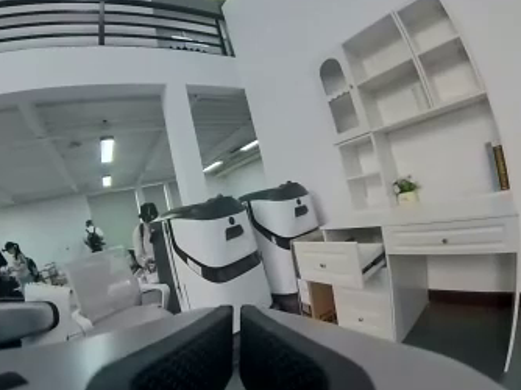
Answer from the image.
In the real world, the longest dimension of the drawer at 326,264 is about 0.416 m.
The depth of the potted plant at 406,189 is 1.328 m.
